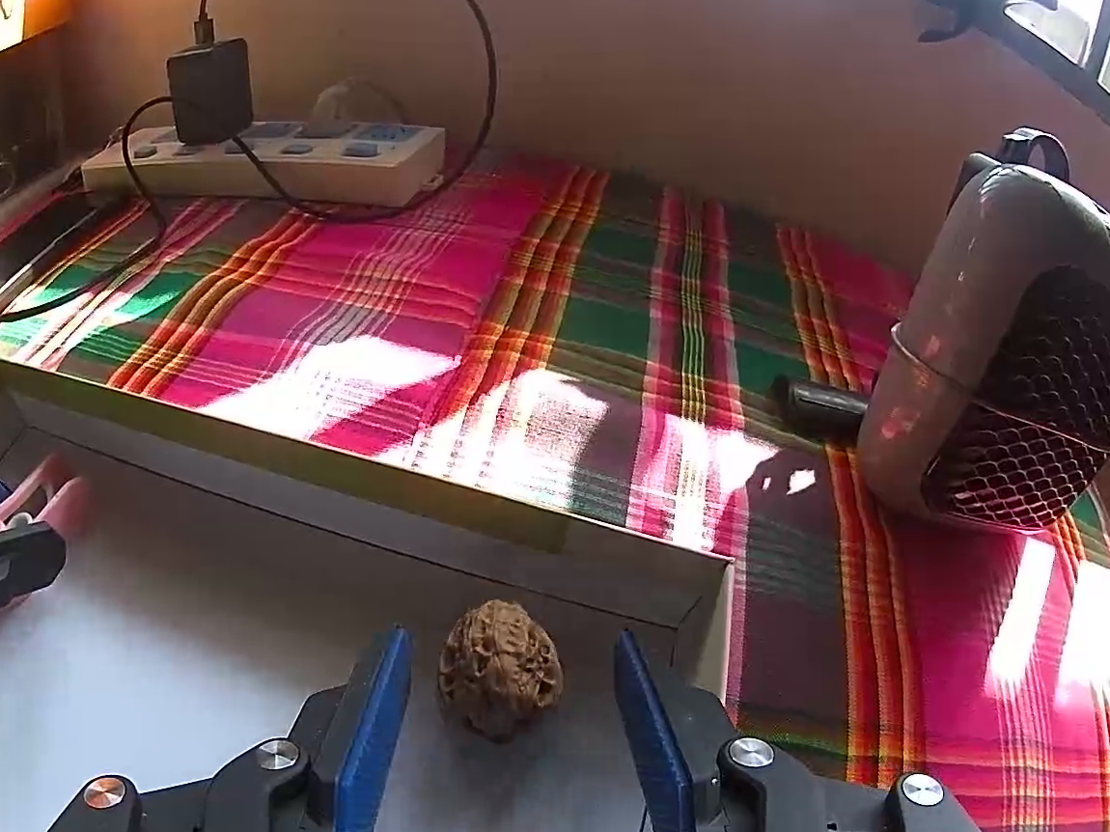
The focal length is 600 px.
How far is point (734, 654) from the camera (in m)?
0.148
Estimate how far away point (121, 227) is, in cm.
27.5
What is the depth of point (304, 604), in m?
0.144
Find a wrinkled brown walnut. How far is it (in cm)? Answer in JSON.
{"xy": [502, 673], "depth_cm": 11.3}
